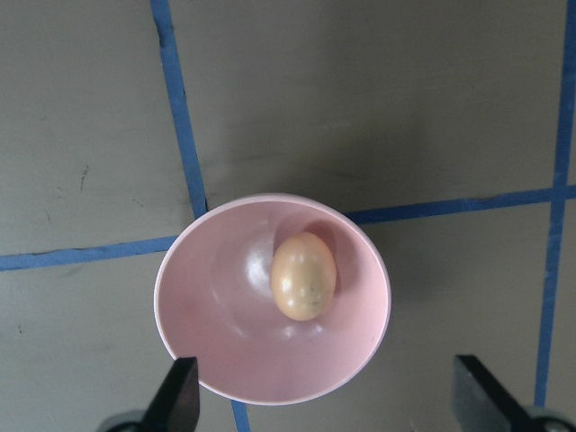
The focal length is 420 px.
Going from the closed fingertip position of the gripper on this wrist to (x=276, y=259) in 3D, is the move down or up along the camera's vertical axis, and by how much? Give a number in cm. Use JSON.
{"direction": "up", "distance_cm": 3.0}

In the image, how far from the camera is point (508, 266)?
29.5cm

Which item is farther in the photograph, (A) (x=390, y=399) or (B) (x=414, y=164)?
(A) (x=390, y=399)

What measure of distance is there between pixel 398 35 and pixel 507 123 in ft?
0.29

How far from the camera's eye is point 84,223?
0.28 metres

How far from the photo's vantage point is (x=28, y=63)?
244 millimetres

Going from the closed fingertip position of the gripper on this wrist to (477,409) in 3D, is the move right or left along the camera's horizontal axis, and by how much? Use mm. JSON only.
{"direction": "right", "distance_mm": 44}

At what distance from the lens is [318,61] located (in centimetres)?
24.9

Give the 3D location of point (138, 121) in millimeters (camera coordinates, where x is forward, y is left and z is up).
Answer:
(256, 95, 58)

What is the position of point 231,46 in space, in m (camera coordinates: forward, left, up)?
(0.245, 0.035, 0.099)

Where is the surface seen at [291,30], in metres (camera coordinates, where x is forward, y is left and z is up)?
(0.243, 0.000, 0.108)

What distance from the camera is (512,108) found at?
0.856ft

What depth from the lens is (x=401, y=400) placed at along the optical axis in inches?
12.98

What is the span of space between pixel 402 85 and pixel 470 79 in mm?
42

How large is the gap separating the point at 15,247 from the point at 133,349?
10.8 centimetres

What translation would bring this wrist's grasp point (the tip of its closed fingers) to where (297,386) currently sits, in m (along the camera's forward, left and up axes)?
(0.102, 0.008, -0.050)

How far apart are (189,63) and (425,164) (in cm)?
16.0

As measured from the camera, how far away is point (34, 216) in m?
0.27

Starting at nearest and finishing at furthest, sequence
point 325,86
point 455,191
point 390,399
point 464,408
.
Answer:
point 464,408 < point 325,86 < point 455,191 < point 390,399

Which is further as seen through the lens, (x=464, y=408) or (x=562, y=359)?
(x=562, y=359)

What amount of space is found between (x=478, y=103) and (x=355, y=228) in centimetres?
11.8

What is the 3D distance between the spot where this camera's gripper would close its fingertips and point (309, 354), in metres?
0.12

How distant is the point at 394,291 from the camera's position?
299 millimetres

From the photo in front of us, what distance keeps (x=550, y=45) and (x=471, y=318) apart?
0.621ft

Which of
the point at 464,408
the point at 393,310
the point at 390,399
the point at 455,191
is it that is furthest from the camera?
the point at 390,399

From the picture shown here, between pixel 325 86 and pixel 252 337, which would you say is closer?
pixel 325 86

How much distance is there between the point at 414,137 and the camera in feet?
0.87
